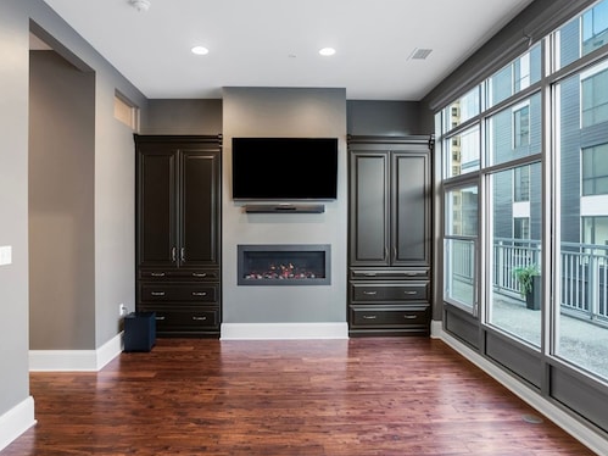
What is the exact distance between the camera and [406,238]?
15.8 ft

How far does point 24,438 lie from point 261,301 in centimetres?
261

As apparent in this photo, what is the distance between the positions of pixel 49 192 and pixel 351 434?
3.35 meters

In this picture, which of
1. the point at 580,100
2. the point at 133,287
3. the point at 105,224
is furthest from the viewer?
the point at 133,287

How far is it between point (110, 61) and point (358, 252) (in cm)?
348

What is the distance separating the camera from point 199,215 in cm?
458

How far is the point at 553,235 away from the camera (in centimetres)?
281

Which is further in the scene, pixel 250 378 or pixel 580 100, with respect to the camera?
pixel 250 378

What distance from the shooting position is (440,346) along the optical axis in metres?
4.45

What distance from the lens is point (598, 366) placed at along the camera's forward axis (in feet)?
8.24

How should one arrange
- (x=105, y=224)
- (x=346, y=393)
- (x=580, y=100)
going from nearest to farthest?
(x=580, y=100)
(x=346, y=393)
(x=105, y=224)

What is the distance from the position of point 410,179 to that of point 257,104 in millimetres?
2111

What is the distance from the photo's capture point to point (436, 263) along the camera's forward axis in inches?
190

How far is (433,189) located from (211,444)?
3.77 metres

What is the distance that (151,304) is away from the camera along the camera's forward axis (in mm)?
4551

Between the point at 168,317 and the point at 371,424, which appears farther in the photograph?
the point at 168,317

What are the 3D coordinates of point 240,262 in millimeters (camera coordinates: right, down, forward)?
(-781, 421, 4605)

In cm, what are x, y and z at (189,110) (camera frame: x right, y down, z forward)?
(-154, -158, 498)

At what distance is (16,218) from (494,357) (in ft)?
13.3

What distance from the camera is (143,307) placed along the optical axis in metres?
4.54

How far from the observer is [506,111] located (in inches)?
134

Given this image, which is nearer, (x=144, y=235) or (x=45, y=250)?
(x=45, y=250)

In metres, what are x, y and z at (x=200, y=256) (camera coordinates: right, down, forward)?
(-1.27, 0.35, 4.58)
